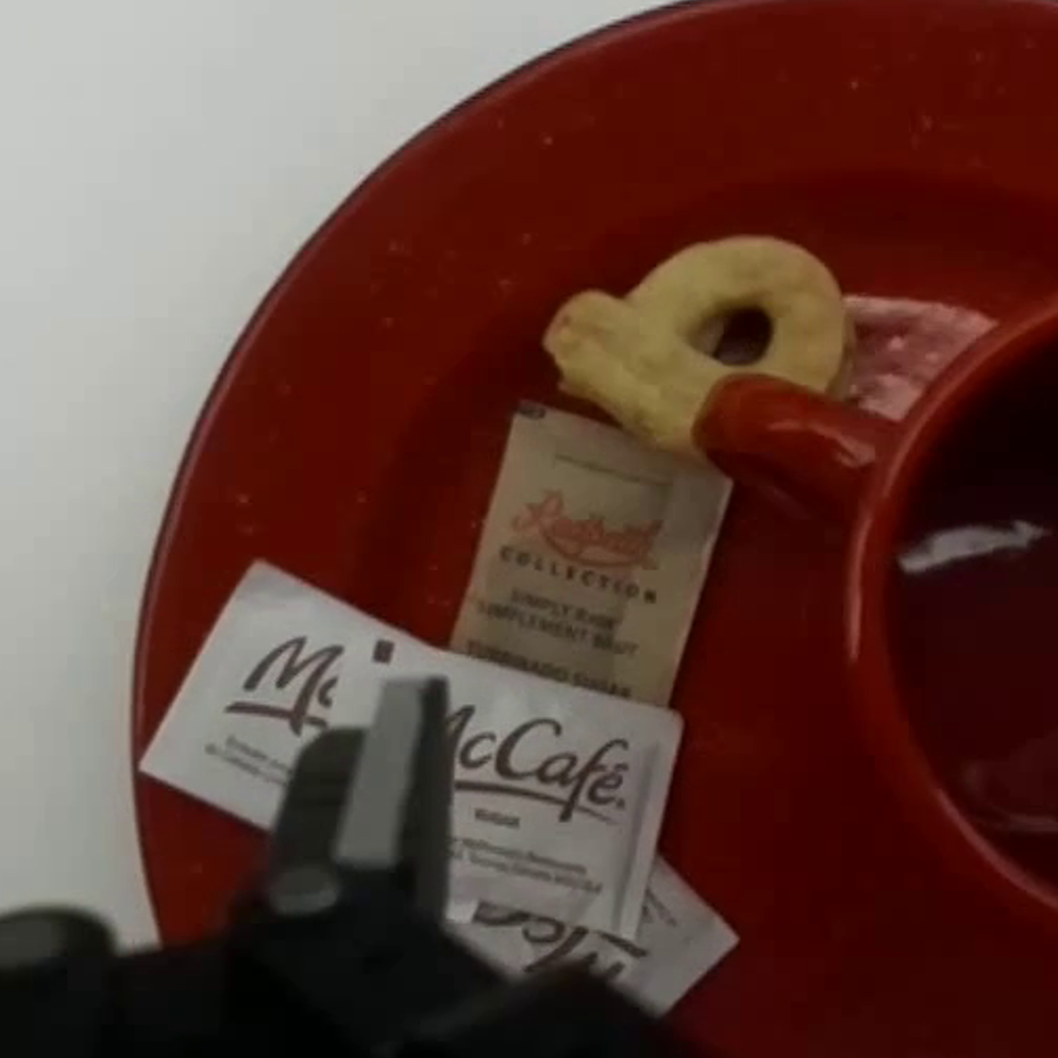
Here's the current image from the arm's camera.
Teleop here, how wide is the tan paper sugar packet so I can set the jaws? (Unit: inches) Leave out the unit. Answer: 1.6
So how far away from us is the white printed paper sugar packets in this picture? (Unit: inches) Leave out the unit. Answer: 10.6
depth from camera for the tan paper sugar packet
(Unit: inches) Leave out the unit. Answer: 11.0
